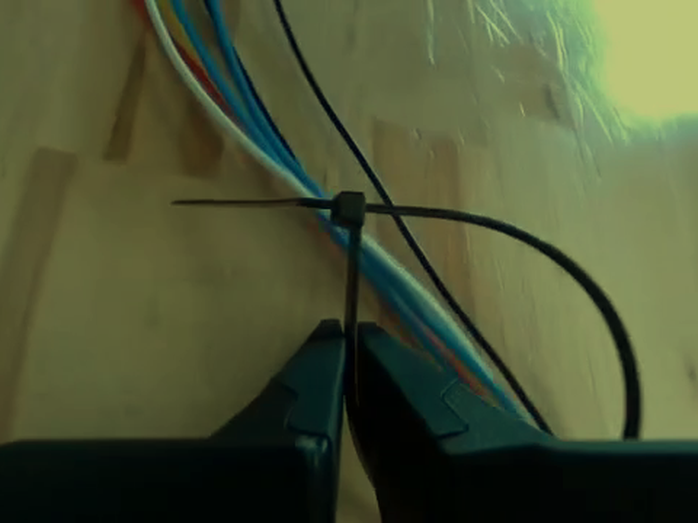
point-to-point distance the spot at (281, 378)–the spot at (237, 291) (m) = 0.04
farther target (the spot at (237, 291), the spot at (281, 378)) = spot at (237, 291)
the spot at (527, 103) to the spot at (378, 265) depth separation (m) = 0.06
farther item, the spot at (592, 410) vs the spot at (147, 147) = spot at (592, 410)
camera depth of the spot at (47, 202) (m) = 0.10
